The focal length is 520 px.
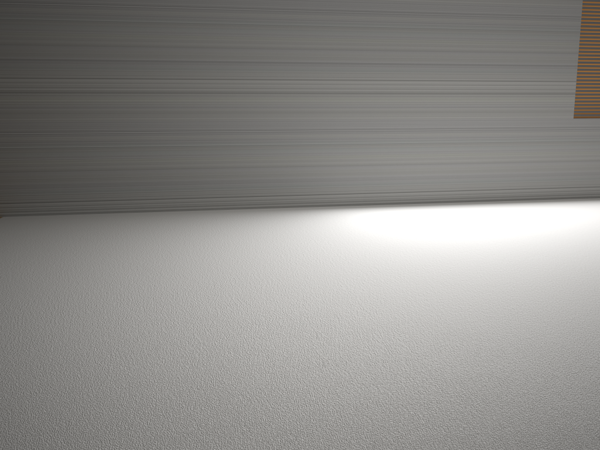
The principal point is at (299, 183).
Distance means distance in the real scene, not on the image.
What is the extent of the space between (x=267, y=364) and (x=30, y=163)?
2810mm

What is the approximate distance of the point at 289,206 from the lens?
397 centimetres

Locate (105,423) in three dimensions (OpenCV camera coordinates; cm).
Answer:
(-49, 60, 130)

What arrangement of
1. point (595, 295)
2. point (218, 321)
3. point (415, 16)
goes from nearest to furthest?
point (218, 321) → point (595, 295) → point (415, 16)

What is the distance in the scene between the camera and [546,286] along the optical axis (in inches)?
89.1

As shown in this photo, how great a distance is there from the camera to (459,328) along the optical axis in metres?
1.84

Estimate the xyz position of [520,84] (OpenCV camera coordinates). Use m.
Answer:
(1.75, -0.78, 4.10)

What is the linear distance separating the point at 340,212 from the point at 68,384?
2540mm

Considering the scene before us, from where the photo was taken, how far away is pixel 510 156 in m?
4.18

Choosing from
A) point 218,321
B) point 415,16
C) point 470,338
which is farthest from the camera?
point 415,16

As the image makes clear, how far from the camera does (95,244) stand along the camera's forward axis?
2.95 m

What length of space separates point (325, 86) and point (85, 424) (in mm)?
2990

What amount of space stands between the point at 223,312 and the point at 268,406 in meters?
0.65

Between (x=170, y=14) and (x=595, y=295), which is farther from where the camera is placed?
(x=170, y=14)

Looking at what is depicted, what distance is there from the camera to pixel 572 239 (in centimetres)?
303

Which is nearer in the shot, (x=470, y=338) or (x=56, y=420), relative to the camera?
(x=56, y=420)

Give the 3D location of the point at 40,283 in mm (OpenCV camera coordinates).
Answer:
(-1159, 445, 2311)

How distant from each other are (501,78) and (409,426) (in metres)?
3.40

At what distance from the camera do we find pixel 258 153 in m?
3.87

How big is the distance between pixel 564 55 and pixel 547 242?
190cm

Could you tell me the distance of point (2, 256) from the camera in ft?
8.91

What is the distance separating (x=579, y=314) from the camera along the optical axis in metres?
1.96

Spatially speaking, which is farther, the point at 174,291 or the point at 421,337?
the point at 174,291
